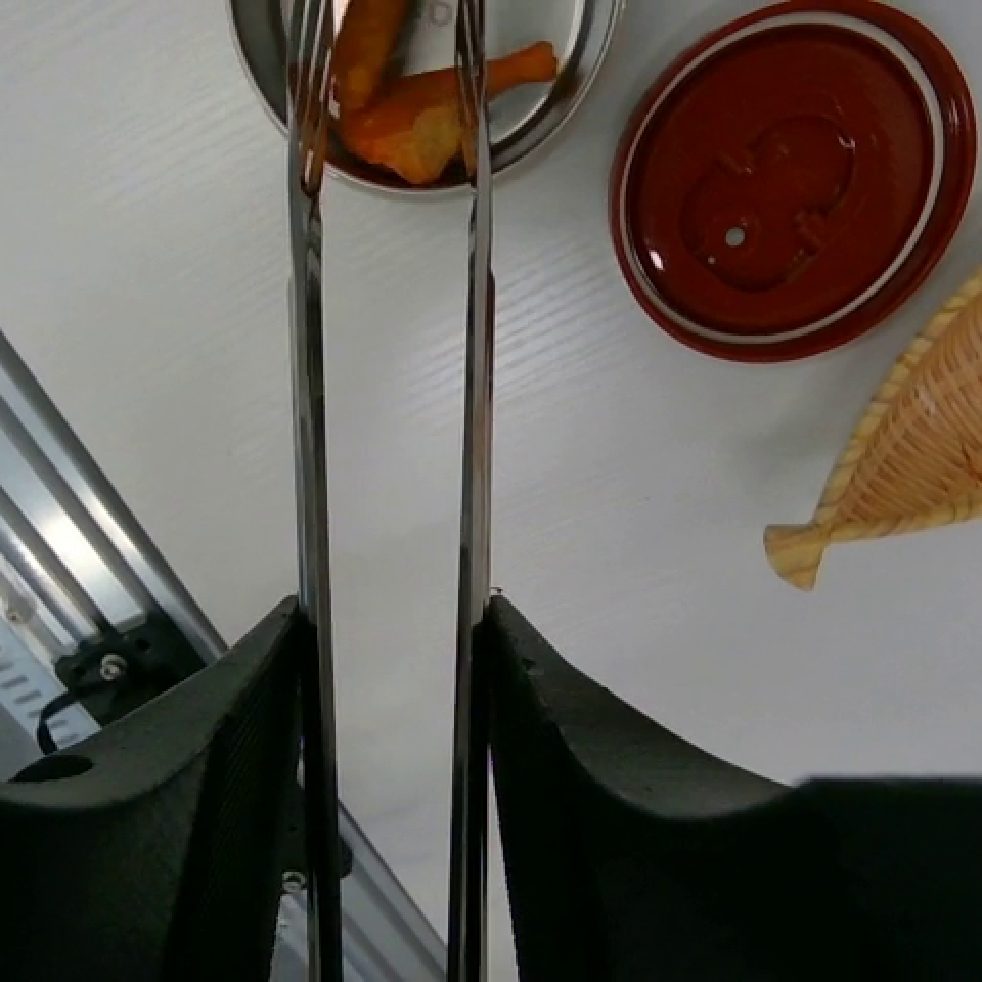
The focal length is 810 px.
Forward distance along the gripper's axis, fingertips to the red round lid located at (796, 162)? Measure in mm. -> about 182 mm
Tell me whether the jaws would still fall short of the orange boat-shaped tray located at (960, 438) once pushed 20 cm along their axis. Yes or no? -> no
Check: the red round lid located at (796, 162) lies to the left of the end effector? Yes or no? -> no
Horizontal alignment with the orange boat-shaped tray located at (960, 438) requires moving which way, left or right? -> right
